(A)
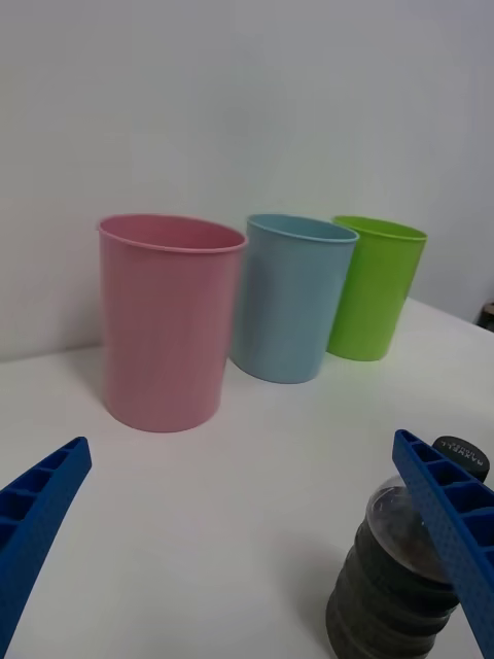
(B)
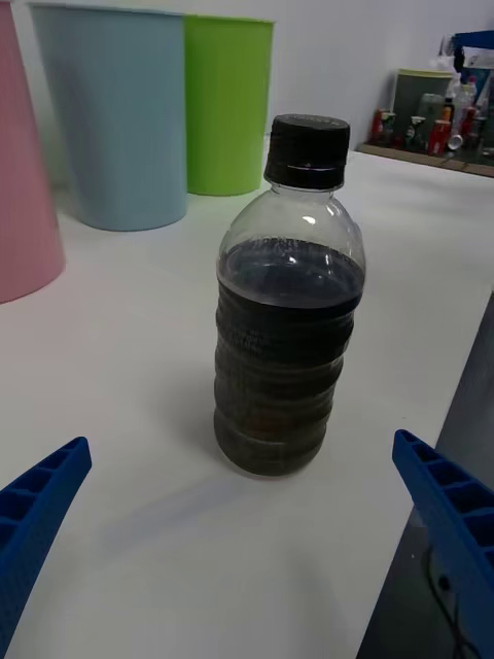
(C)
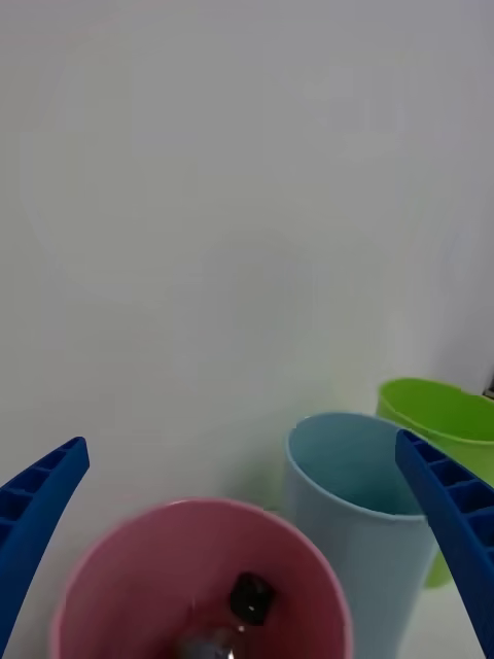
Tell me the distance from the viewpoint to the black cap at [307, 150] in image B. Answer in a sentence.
Along the camera's viewing axis, the black cap at [307, 150] in image B is 14.5 cm out.
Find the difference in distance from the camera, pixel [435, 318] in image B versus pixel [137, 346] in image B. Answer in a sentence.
Along the optical axis, pixel [435, 318] in image B is offset behind pixel [137, 346] in image B by 4.9 cm.
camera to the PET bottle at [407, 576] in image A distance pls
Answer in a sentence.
Measured from the camera, the PET bottle at [407, 576] in image A is 22.8 cm away.
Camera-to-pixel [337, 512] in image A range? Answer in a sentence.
Pixel [337, 512] in image A appears at a camera distance of 40.4 cm.
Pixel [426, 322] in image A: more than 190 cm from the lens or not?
nope
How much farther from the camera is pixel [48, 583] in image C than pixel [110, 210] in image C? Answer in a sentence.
From the camera, pixel [48, 583] in image C is more distant than pixel [110, 210] in image C by 5.7 cm.
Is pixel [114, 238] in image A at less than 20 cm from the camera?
nope
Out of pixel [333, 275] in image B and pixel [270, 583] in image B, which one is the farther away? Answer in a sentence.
Out of pixel [333, 275] in image B and pixel [270, 583] in image B, the one further from the camera is pixel [270, 583] in image B.
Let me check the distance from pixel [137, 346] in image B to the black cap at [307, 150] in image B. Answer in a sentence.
The Euclidean distance from pixel [137, 346] in image B to the black cap at [307, 150] in image B measures 22.5 cm.
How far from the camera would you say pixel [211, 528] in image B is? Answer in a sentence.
From the lens, pixel [211, 528] in image B is about 21.0 cm away.
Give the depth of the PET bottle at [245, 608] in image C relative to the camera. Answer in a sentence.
Relative to the camera, the PET bottle at [245, 608] in image C sits at a depth of 29.3 cm.
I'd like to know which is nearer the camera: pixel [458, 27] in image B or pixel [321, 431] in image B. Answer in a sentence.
Of pixel [458, 27] in image B and pixel [321, 431] in image B, nearest the camera position is pixel [321, 431] in image B.
